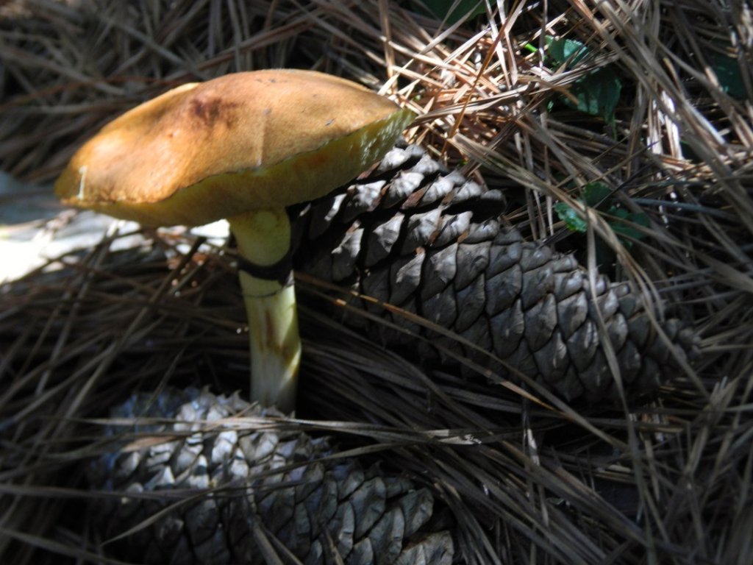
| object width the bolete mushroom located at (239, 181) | 79 millimetres |
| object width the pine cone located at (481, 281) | 46 millimetres |
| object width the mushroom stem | 14 millimetres |
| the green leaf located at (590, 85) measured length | 29 millimetres |
